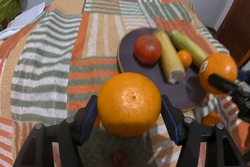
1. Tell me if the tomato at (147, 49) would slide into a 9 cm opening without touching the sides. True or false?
True.
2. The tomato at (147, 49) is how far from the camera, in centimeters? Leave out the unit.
17.7
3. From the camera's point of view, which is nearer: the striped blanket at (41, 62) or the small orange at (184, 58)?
striped blanket
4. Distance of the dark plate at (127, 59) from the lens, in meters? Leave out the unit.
0.192
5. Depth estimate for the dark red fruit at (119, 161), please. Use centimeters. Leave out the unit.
10.0
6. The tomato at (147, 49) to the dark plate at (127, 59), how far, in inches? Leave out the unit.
1.5
